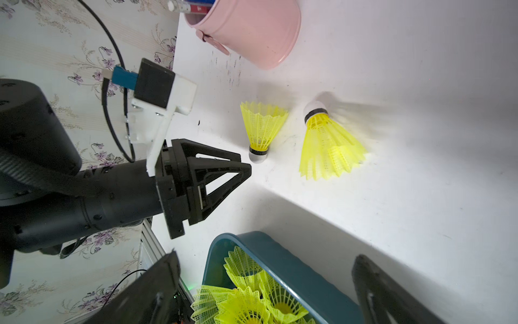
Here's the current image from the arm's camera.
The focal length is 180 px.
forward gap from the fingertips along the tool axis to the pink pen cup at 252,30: 18 cm.
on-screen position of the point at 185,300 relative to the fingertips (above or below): Below.
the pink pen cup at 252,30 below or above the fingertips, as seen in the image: Above.
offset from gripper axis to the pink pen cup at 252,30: Left 1 cm, up 12 cm.
